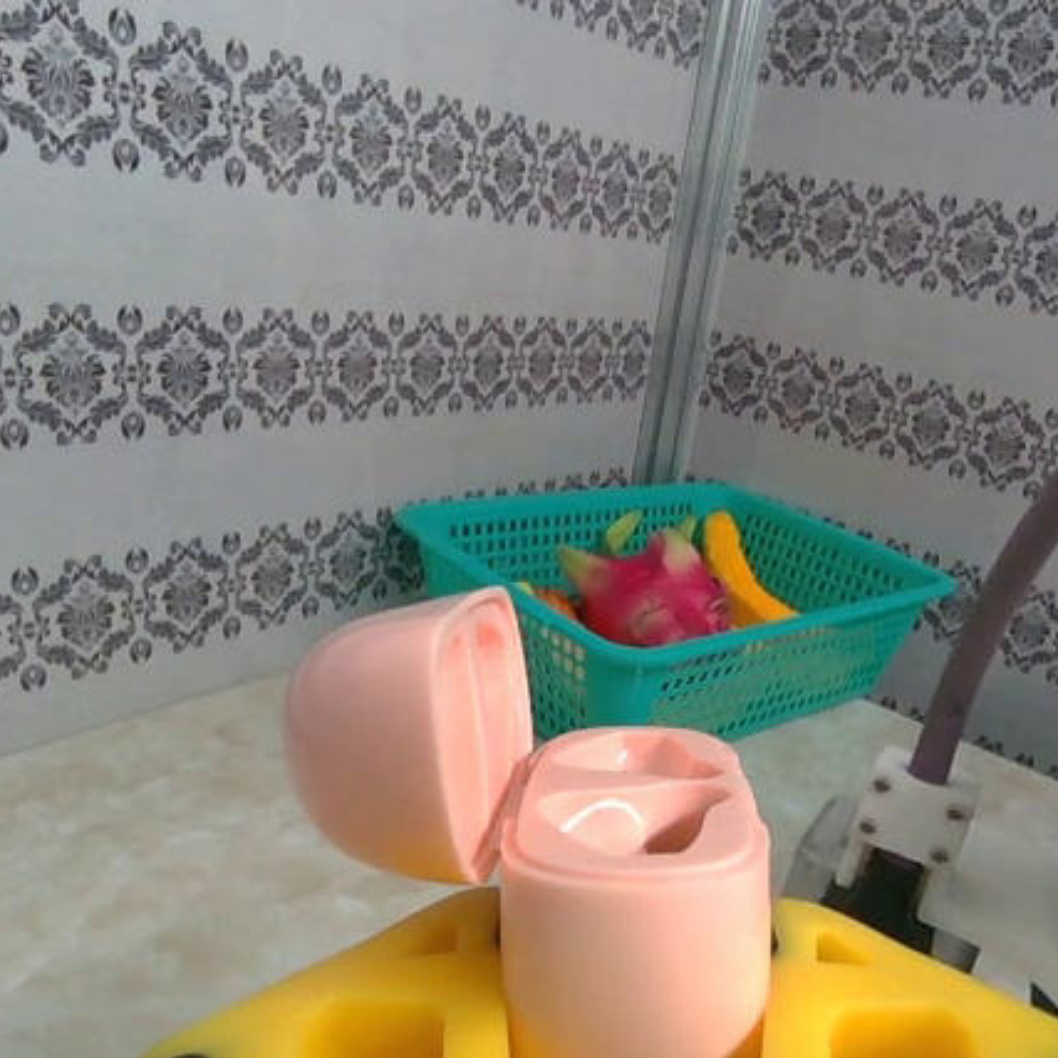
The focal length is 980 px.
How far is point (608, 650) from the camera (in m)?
0.523
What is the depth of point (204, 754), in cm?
55.0
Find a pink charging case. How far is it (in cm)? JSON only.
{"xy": [628, 979], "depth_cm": 6.6}
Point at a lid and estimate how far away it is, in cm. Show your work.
Location: (412, 729)
Opposite edges: (388, 613), (438, 884)
Size in pixels = √((438 − 388)² + (884 − 613)²) = 276 px
Real size ≈ 2.5 cm
Distance from the camera = focal length × real size ÷ size in pixels = 980 × 2.5 ÷ 276 = 8.9 cm
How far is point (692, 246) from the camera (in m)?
0.839
